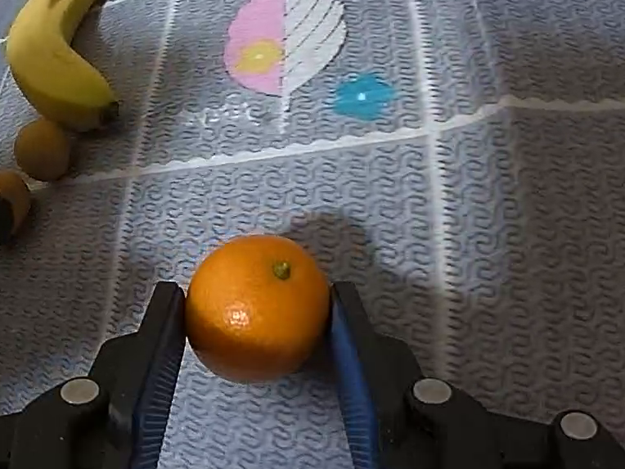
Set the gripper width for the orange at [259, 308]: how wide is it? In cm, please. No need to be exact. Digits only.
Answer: 3
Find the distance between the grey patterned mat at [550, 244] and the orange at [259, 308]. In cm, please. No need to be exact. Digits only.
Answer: 7
